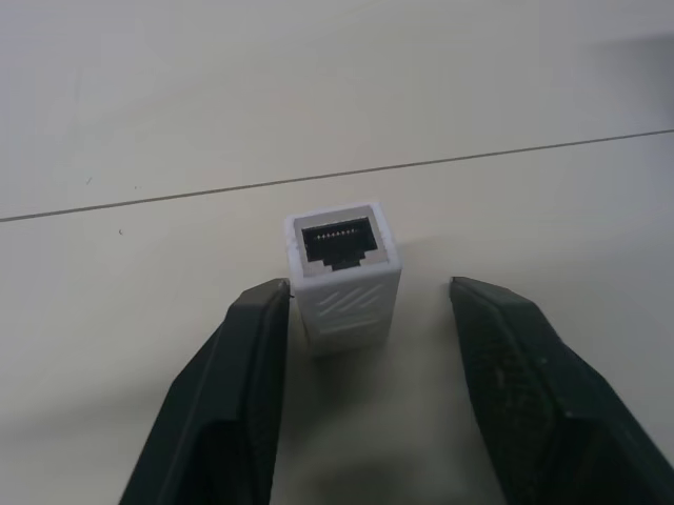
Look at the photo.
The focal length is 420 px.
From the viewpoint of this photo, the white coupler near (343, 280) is 8.1 centimeters away.
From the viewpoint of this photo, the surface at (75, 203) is 13.6 centimeters away.
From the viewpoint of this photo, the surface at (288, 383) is 10.0 centimeters away.
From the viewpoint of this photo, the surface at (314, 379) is 10.0 centimeters away.
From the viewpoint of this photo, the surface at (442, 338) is 10.4 centimeters away.
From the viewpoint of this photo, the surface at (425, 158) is 14.0 centimeters away.
